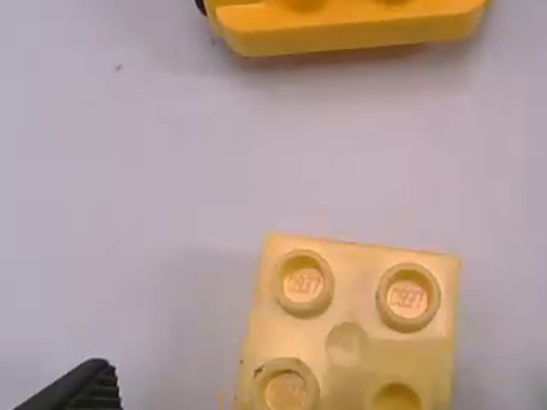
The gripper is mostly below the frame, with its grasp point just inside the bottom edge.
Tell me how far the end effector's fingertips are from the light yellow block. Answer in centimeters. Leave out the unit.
0.3
